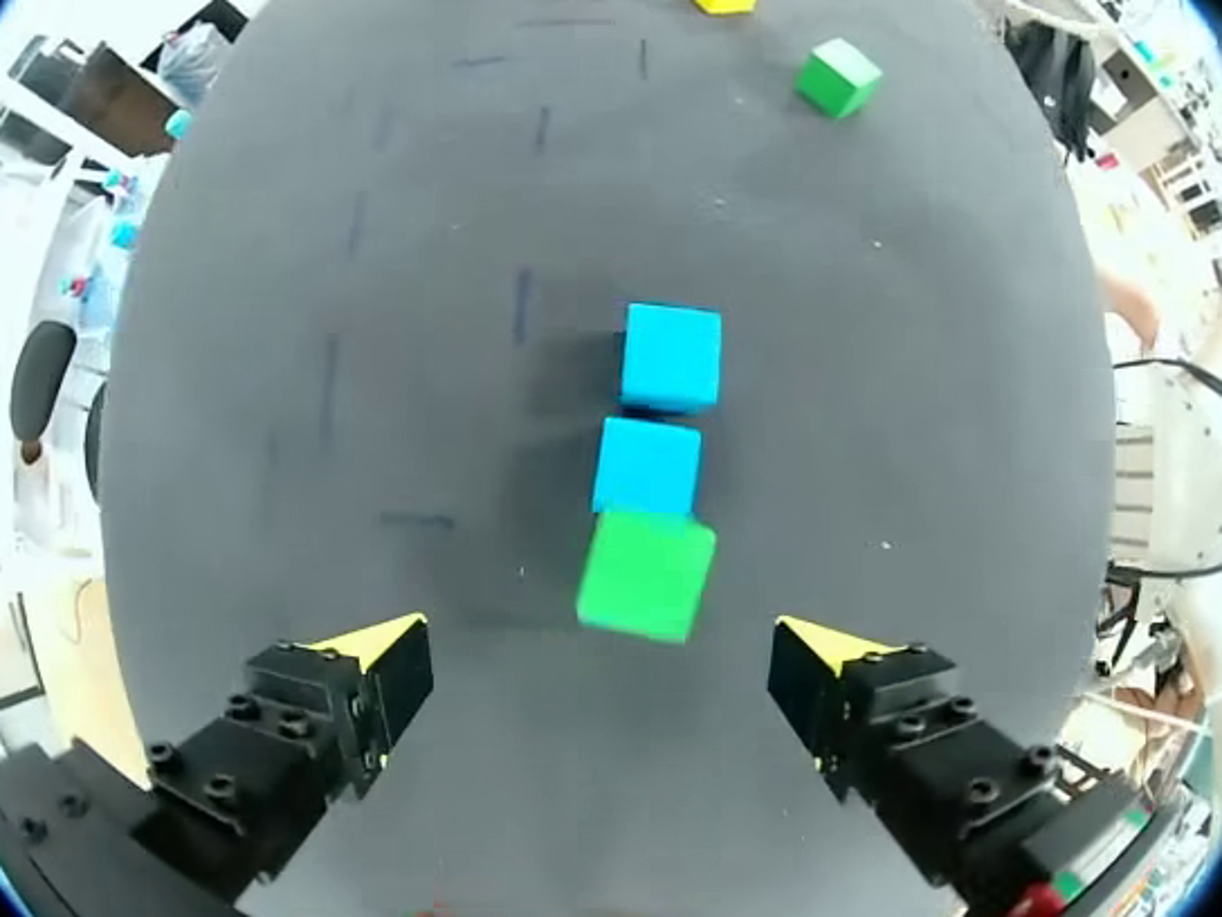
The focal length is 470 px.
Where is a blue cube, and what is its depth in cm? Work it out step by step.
Position in the image: (650, 461)
Edges: (599, 463), (697, 477)
Span in pixels = √((697 - 599)² + (477 - 463)²) = 99 px
Actual span ≈ 3.1 cm
Depth = focal length × actual span / span in pixels = 470 × 3.1 / 99 = 14.7 cm
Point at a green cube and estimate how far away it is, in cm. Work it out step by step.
Position in the image: (650, 563)
Edges: (589, 559), (702, 588)
Span in pixels = √((702 - 589)² + (588 - 559)²) = 117 px
Actual span ≈ 2.9 cm
Depth = focal length × actual span / span in pixels = 470 × 2.9 / 117 = 11.6 cm
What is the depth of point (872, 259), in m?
0.175
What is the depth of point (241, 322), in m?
0.179
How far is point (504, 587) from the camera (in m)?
0.174
